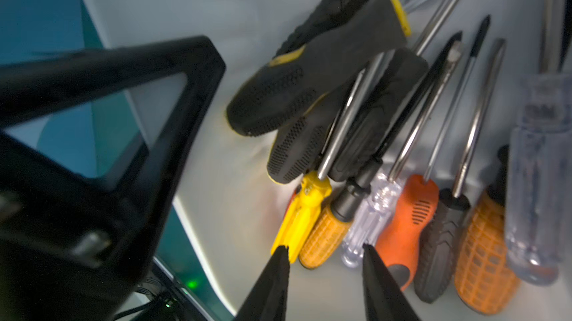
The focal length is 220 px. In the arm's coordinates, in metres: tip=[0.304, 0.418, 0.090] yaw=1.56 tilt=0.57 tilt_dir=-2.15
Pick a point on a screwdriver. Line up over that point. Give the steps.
Screwdriver: pixel (441, 235)
Spot straight below the gripper: (365, 217)
Gap right in the image: about 0.041 m
Gap up in the image: about -0.001 m
Image right, in the arm's axes = (cos(yaw), sin(yaw)) = (cos(1.56), sin(1.56)) = (0.011, 1.000)
Image up, in the arm's axes = (-sin(yaw), cos(yaw)) = (-1.000, 0.011)
Move = gap right * image right + gap up * image up = 0.041 * (0.011, 1.000) + (-0.001) * (-1.000, 0.011) = (0.001, 0.041) m
Goal = tip + move = (0.304, 0.418) + (0.001, 0.041) = (0.305, 0.459) m
Length of the move = sqrt(0.001^2 + 0.041^2) = 0.041 m
Lined up already (within 0.02 m)? 0.041 >= 0.02, so no
